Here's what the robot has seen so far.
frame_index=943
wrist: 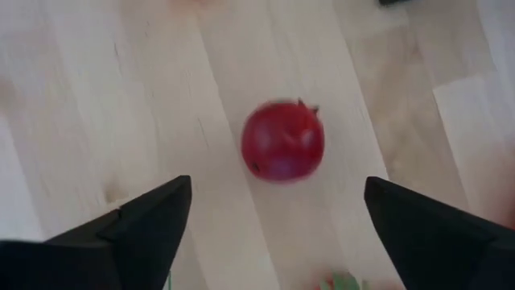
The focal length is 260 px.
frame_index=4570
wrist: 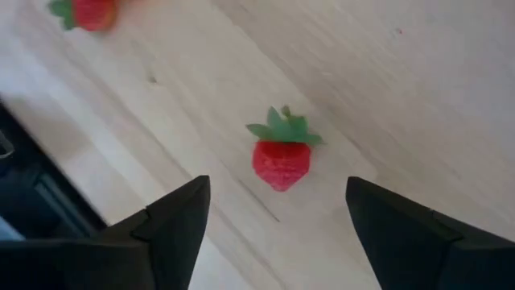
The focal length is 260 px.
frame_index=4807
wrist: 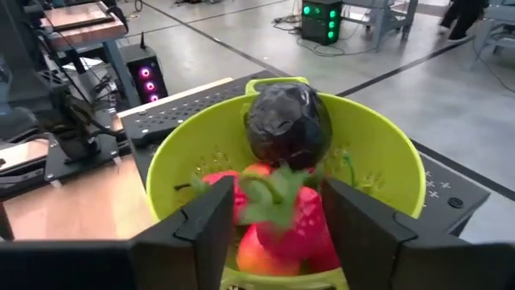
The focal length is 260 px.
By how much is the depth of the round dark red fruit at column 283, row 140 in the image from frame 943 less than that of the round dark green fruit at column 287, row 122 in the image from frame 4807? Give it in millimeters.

26 mm.

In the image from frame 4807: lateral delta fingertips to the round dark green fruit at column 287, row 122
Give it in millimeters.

Right: 9 mm.

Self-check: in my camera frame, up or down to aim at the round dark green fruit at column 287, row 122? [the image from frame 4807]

Up.

